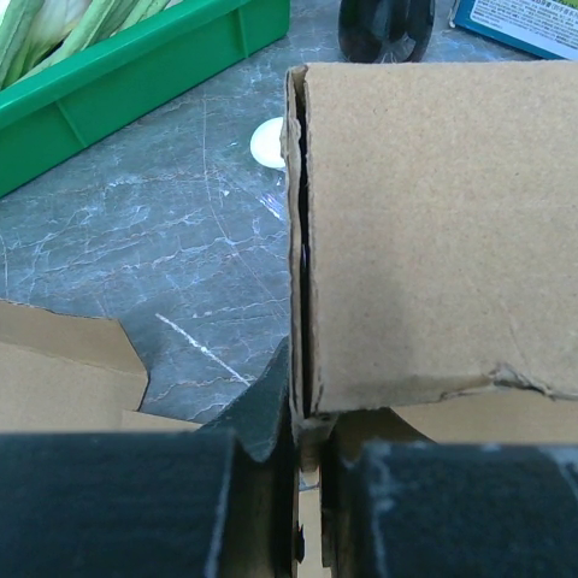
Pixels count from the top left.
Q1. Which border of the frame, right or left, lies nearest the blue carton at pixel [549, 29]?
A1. right

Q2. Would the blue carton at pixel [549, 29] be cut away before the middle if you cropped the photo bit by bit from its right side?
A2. yes

